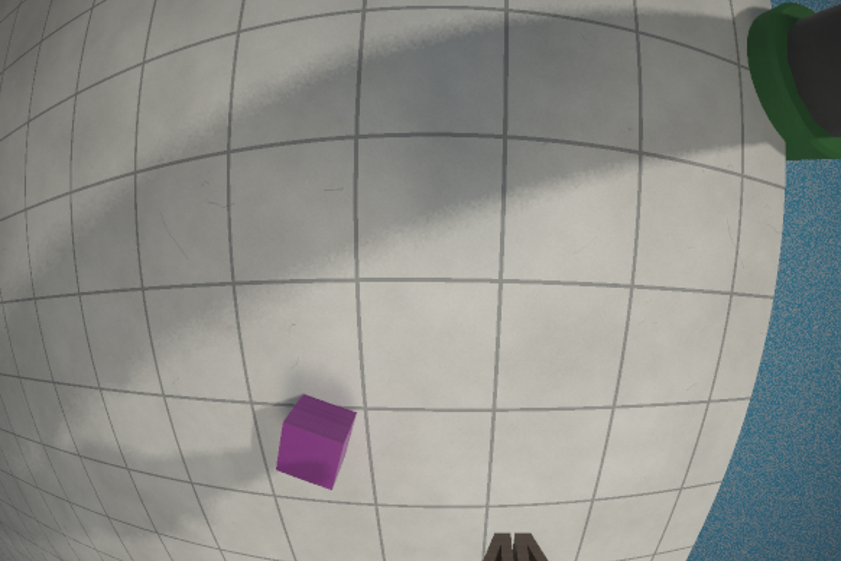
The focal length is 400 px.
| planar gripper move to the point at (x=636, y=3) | right: 6 centimeters and up: 19 centimeters |
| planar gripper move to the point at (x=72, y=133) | left: 24 centimeters and up: 15 centimeters |
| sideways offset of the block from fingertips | left: 8 centimeters |
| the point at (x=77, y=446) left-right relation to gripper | left |
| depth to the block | 15 centimeters |
